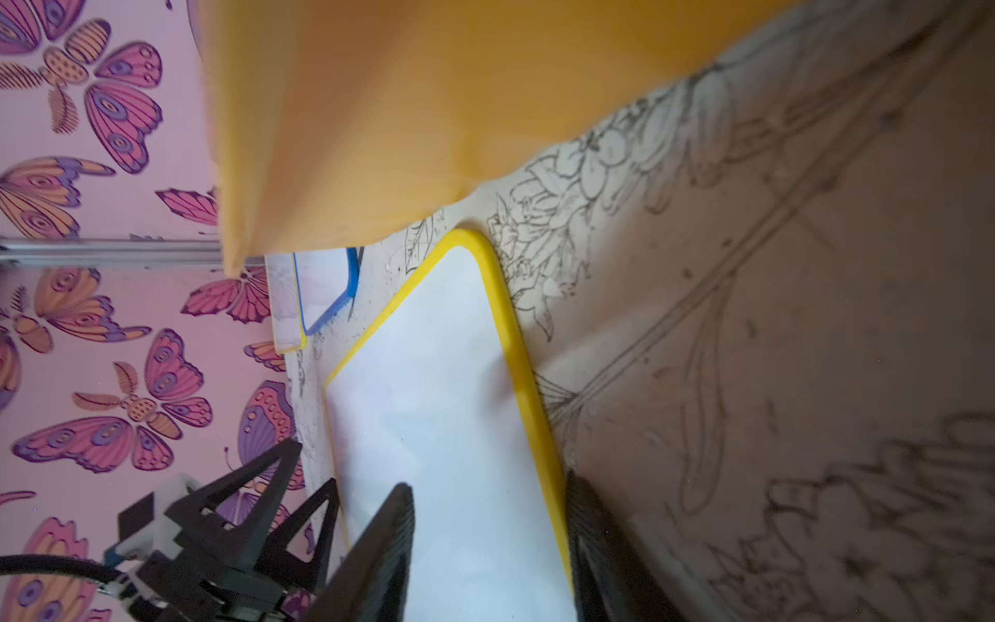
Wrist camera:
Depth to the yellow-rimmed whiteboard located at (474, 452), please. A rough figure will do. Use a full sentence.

Along the camera's viewing axis, the yellow-rimmed whiteboard located at (474, 452) is 14 cm out.

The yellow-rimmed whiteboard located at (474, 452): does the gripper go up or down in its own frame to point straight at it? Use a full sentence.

To aim directly at the yellow-rimmed whiteboard located at (474, 452), the end effector must shift, in its own frame, down.

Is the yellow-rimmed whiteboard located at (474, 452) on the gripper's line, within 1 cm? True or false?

False

